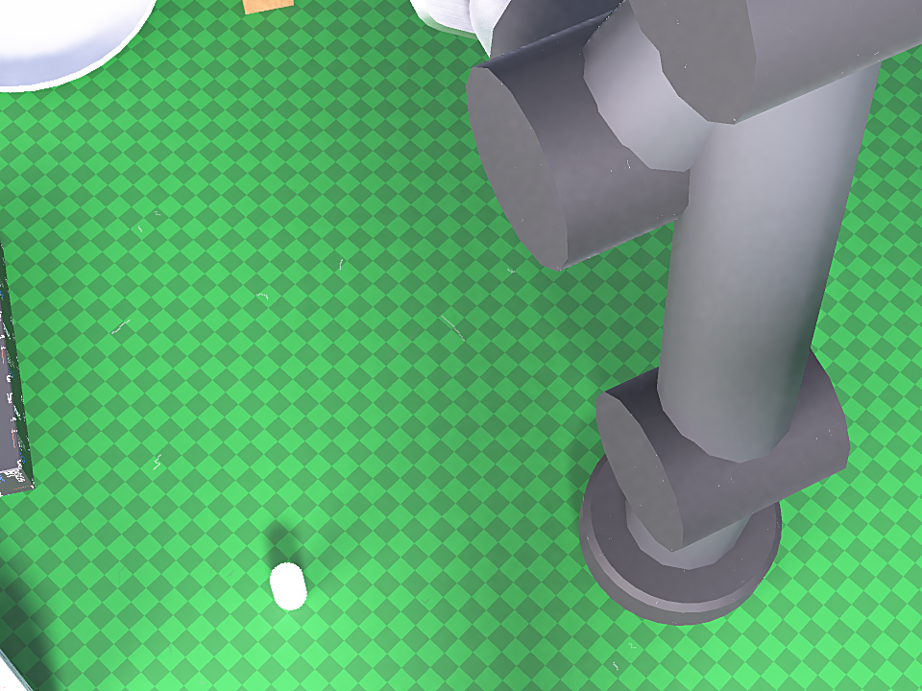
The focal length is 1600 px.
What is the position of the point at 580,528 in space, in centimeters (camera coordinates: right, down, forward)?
(6.7, 10.3, 90.2)

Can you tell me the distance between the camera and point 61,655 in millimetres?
879

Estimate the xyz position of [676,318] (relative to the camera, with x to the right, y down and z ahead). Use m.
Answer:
(0.090, -0.011, 0.671)

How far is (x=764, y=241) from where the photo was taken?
0.59 metres

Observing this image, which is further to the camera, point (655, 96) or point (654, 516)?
point (654, 516)

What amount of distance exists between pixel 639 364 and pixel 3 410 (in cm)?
37.0

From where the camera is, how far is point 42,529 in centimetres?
90.9

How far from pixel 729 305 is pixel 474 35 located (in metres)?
0.18

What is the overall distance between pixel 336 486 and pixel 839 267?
0.34 m

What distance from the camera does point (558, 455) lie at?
936mm

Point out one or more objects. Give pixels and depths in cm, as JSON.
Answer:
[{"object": "cap", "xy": [288, 586], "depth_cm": 86.7}]

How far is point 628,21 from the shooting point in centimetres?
55.5

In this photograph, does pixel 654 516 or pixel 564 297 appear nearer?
pixel 654 516

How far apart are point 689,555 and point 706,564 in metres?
0.03

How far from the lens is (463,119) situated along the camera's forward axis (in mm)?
1032

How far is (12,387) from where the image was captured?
910 mm

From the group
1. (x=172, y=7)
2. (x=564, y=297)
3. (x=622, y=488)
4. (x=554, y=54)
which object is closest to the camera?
(x=554, y=54)

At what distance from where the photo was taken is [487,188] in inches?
39.78
